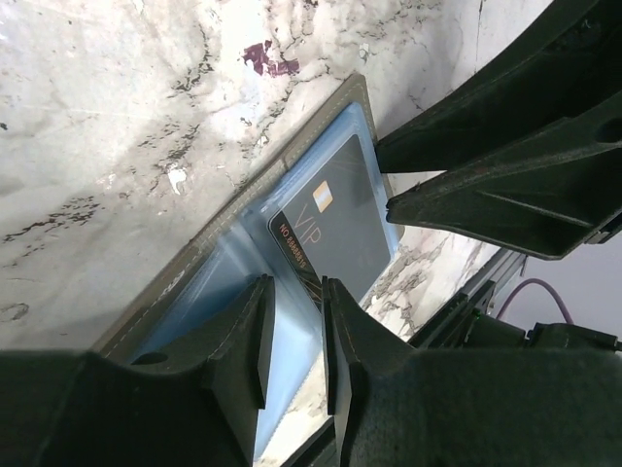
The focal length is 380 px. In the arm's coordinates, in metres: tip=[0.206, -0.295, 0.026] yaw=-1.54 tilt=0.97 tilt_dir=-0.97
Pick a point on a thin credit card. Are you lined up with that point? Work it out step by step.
Thin credit card: pixel (328, 233)
Where the gripper would land if lowered straight down: (284, 280)
Error right in the picture ≈ 0.022 m
Error up in the picture ≈ 0.014 m
Picture right, in the arm's axes = (cos(yaw), sin(yaw)) = (cos(-1.54), sin(-1.54)) = (0.031, -1.000)
Picture up, in the arm's axes = (-sin(yaw), cos(yaw)) = (1.000, 0.031)
Move = error right × picture right + error up × picture up = 0.022 × (0.031, -1.000) + 0.014 × (1.000, 0.031) = (0.015, -0.022) m
New position = tip + move = (0.206, -0.295) + (0.015, -0.022) = (0.221, -0.317) m
Length of the move = √(0.015² + (-0.022)²) = 0.027 m
Lined up (within 0.02 m)? 0.027 ≥ 0.02, so no
